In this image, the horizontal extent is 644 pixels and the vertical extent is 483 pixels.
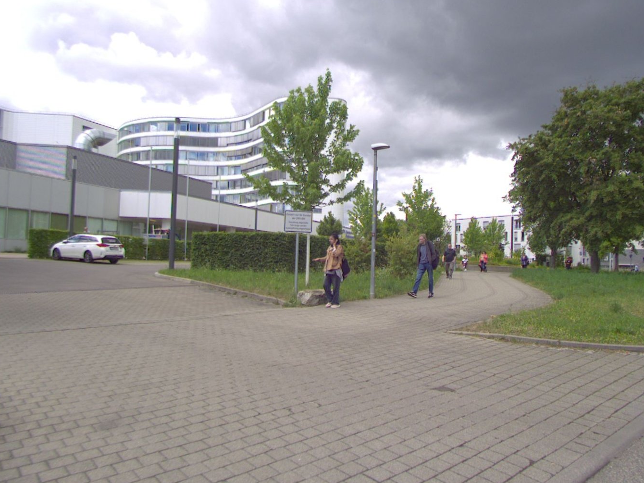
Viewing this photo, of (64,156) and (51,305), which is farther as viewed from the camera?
(64,156)

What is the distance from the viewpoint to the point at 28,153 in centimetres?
4384

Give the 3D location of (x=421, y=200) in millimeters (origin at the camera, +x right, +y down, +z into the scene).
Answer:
(7163, -2855, 34434)

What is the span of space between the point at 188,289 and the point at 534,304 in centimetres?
909

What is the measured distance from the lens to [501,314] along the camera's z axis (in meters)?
8.90

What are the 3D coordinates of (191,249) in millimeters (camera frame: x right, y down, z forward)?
(-5641, 334, 20668)

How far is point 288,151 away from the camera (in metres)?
14.5

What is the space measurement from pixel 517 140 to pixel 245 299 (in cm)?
1910

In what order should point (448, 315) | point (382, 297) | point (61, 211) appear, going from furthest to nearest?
point (61, 211), point (382, 297), point (448, 315)

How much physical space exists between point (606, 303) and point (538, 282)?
8.68 metres

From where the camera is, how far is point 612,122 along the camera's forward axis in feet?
71.0

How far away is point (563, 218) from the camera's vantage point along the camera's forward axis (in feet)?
77.6

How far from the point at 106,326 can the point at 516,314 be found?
7230mm

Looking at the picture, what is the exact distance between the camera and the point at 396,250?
55.9 feet

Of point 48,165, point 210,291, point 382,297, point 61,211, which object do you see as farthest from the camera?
point 48,165

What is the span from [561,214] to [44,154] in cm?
4293

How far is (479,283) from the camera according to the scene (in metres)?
18.6

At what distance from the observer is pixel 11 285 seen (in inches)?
498

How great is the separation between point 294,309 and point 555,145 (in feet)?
61.3

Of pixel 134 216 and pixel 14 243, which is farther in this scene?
pixel 134 216

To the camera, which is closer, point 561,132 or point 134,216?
point 561,132

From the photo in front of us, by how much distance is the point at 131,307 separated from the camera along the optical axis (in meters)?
10.2

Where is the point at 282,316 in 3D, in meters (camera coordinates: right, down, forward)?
(-0.76, 1.40, 9.24)
